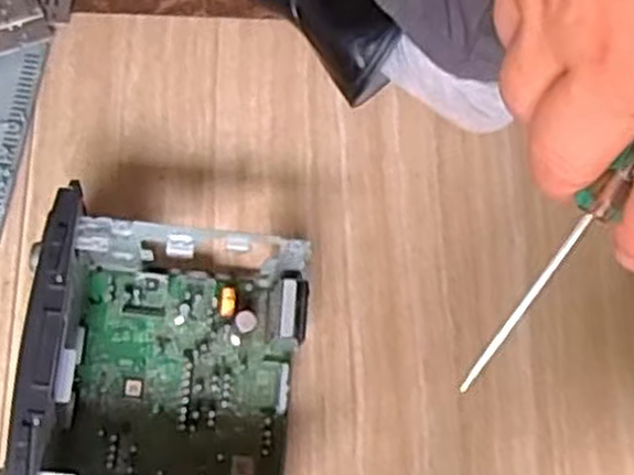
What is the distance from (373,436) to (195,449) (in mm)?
128

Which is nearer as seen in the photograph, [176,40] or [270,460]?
[270,460]

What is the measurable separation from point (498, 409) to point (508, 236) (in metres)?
0.138

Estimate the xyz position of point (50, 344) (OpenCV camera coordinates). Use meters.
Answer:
(-0.158, 0.063, 0.478)

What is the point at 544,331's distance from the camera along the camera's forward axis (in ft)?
2.136

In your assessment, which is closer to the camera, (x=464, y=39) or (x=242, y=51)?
(x=464, y=39)

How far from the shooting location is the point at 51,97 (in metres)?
0.658

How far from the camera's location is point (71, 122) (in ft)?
2.158

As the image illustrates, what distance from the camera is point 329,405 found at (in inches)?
24.02

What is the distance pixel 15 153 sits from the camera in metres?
0.641

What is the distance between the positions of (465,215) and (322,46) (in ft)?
0.574

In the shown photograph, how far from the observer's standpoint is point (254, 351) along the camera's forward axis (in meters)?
0.602

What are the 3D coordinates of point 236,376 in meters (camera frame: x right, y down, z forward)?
(-0.058, 0.100, 0.593)

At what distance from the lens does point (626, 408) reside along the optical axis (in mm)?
641

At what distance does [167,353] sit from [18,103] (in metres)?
0.244

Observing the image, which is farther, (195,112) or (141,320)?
(195,112)

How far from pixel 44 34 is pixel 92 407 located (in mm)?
315

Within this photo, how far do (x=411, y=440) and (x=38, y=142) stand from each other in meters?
0.366

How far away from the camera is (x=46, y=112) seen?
0.654 metres

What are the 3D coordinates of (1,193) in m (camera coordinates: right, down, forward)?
(-0.247, -0.035, 0.631)

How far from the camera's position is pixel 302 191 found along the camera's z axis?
2.176 feet
